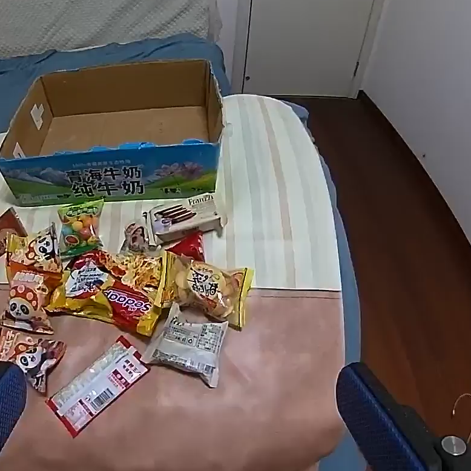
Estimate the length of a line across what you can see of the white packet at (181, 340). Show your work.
Actual span ≈ 8.0 cm
Endpoints: (158, 332), (220, 355)
Apparent span = √((220 - 158)² + (355 - 332)²) = 66 px
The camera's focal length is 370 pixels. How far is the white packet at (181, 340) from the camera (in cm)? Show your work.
Depth = focal length × actual span / apparent span = 370 × 8.0 / 66 = 44.8 cm
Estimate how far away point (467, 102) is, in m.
1.324
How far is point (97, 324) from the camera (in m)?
0.497
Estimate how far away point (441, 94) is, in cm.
150.1
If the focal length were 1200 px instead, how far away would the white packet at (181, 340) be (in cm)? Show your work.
Depth = focal length × actual span / apparent span = 1200 × 8.0 / 66 = 145.5 cm
